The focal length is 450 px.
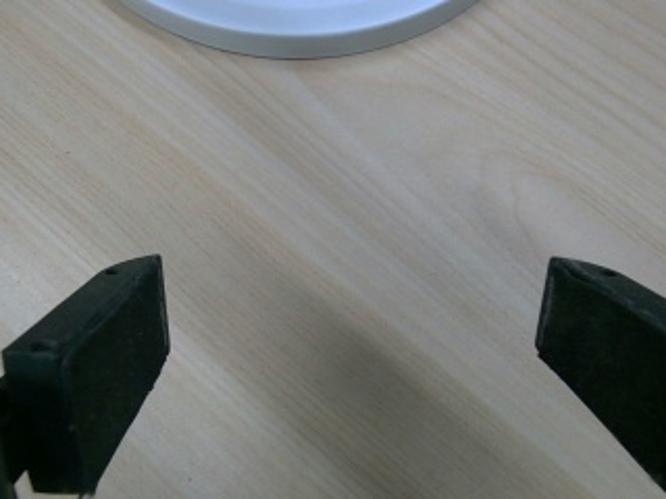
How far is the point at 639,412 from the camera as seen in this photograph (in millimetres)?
73

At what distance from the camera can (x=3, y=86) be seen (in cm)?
15.6

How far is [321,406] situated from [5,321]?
105 millimetres

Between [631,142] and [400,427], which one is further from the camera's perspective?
[631,142]

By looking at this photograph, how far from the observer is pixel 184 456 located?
0.446 feet

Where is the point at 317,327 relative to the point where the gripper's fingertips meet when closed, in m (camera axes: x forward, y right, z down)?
(0.033, -0.009, 0.019)

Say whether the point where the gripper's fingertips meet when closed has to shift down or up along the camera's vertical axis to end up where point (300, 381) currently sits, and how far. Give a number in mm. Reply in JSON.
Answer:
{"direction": "down", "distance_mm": 35}

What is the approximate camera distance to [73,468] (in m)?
0.06

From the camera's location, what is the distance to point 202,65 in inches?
6.36

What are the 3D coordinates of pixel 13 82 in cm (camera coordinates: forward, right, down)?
(15.7, -11.5, -6.0)

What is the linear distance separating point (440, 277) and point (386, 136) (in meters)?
0.05

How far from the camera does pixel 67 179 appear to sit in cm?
15.1

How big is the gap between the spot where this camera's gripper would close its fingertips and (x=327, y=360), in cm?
4.3

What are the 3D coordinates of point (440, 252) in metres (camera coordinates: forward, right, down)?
(0.153, 0.036, 0.001)

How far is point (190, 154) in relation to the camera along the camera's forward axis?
0.508ft

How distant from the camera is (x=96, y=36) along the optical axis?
0.16 meters

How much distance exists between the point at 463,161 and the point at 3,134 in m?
0.16

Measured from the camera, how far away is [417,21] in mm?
161

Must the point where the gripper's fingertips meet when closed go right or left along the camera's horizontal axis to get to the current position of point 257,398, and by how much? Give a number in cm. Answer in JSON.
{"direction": "left", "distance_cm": 2.8}

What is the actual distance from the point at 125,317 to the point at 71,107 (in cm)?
11.6

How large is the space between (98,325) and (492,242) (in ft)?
0.41

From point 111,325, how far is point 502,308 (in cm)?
12.1

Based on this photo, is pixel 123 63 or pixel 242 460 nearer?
pixel 242 460

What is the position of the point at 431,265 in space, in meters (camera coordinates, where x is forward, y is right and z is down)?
(0.152, 0.033, 0.005)
